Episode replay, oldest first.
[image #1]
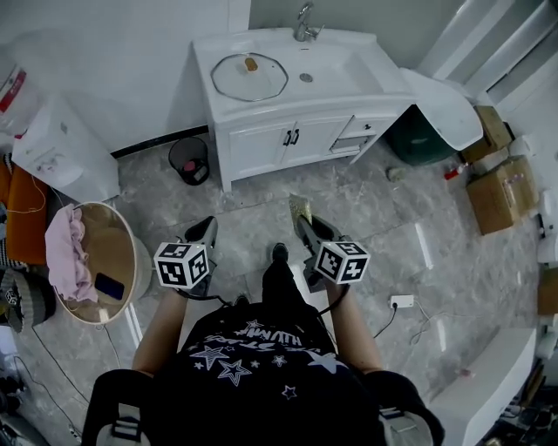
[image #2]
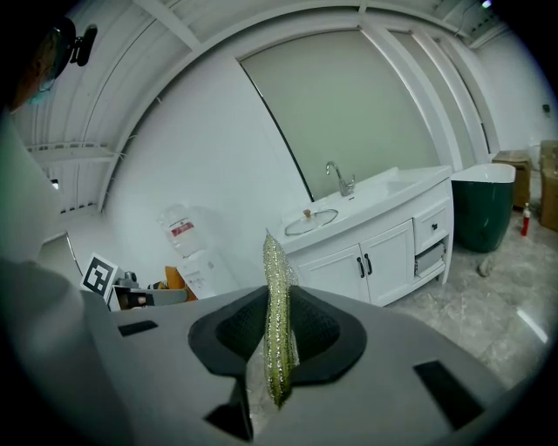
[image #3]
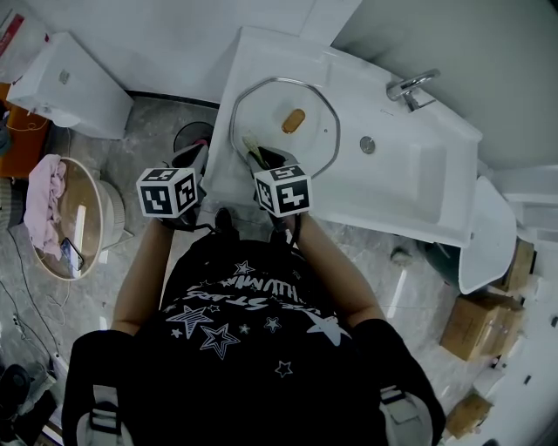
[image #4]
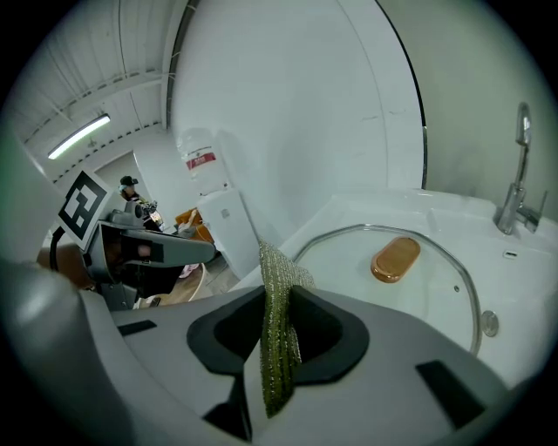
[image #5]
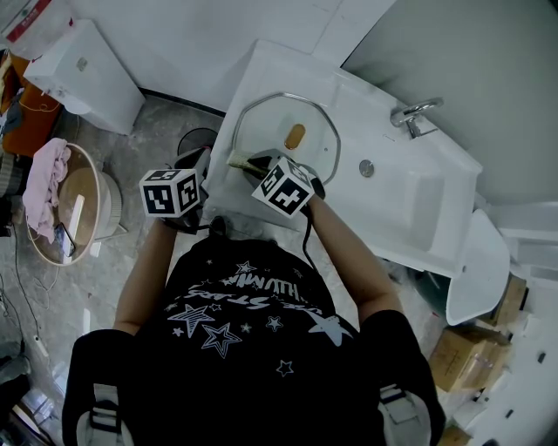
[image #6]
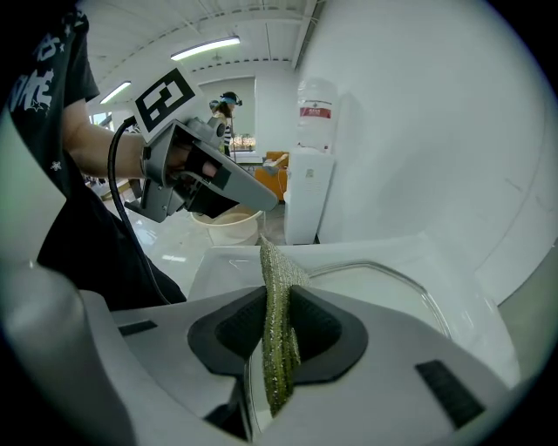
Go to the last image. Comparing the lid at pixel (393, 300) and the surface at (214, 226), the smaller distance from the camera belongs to the lid at pixel (393, 300).
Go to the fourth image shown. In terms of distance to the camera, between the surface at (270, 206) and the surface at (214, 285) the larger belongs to the surface at (214, 285).
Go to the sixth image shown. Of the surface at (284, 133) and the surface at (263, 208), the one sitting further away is the surface at (284, 133).
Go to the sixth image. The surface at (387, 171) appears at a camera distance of 0.404 meters.
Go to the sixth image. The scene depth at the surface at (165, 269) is 0.964 meters.
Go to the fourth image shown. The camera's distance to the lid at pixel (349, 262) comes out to 0.206 meters.
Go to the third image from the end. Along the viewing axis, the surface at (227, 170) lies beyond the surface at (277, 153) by 0.435 meters.
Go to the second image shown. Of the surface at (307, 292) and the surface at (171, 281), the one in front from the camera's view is the surface at (307, 292).
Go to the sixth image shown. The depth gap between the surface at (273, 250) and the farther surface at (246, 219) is 0.786 meters.
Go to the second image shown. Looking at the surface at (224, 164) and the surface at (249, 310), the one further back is the surface at (224, 164).
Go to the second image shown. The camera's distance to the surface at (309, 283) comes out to 0.593 meters.
